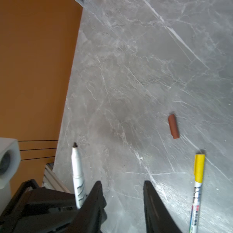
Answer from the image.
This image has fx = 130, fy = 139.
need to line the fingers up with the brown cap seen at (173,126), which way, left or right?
right
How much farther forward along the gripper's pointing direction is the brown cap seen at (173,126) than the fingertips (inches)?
5.6 in
